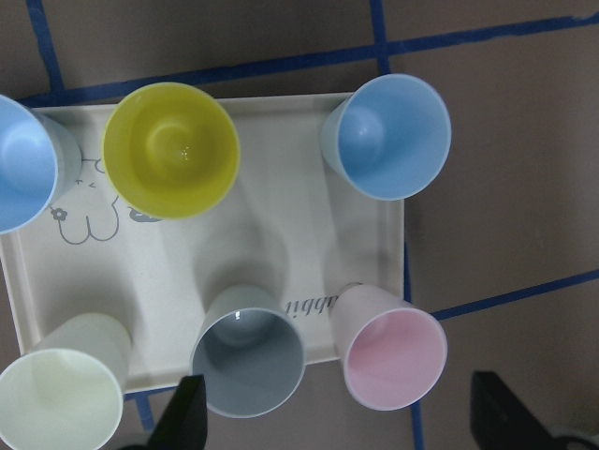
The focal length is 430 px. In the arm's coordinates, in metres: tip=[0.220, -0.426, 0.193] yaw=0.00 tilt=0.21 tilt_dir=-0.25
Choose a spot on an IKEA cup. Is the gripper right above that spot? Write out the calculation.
IKEA cup: pixel (386, 140)
Where the gripper would land: (268, 257)
Error right in the picture ≈ 0.094 m
Error up in the picture ≈ 0.093 m
Picture right, in the arm's axes = (cos(yaw), sin(yaw)) = (cos(0.00), sin(0.00)) = (1.000, 0.000)
Picture up, in the arm's axes = (-sin(yaw), cos(yaw)) = (0.000, 1.000)
Move = error right × picture right + error up × picture up = 0.094 × (1.000, 0.000) + 0.093 × (0.000, 1.000) = (0.094, 0.093) m
Goal = tip + move = (0.220, -0.426) + (0.094, 0.093) = (0.314, -0.333) m
Distance to move = √(0.094² + 0.093²) = 0.132 m
Lined up (within 0.02 m)? 0.132 ≥ 0.02, so no
